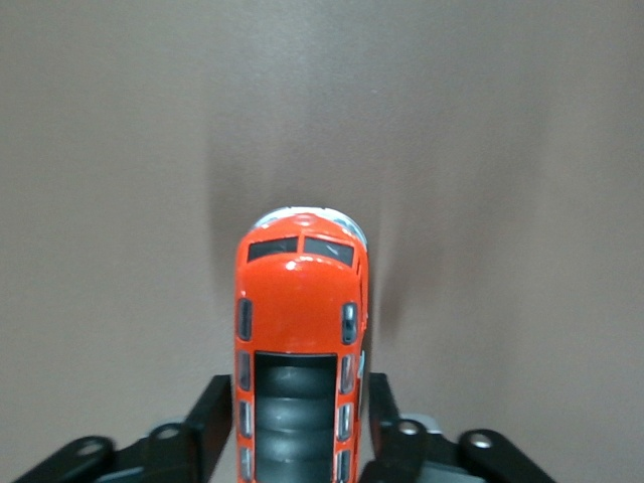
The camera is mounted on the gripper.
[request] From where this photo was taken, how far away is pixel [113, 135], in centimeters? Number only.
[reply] 16.5
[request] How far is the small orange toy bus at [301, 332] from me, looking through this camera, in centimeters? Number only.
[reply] 12.7
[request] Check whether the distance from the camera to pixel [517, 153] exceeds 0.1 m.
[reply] Yes
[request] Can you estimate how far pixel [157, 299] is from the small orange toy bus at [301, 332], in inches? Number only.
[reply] 3.4
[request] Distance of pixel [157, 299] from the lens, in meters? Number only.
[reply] 0.177
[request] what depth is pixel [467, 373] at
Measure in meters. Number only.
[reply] 0.181
